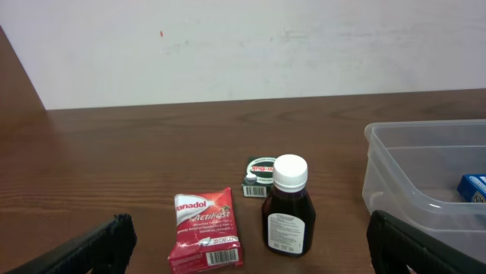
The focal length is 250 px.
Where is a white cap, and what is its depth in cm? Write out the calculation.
Pixel: (289, 164)
Endpoints: (290, 154), (290, 192)
Size in pixels = 192 - 154 = 38 px
Real size ≈ 3.3 cm
Distance from the camera = focal length × real size / size in pixels = 250 × 3.3 / 38 = 21.7 cm
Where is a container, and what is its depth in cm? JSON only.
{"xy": [422, 152], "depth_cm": 30.0}
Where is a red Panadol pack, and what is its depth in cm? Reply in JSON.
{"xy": [206, 250], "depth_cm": 23.7}
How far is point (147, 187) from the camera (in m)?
0.365
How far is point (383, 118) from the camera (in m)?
0.498
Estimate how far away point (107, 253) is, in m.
0.079
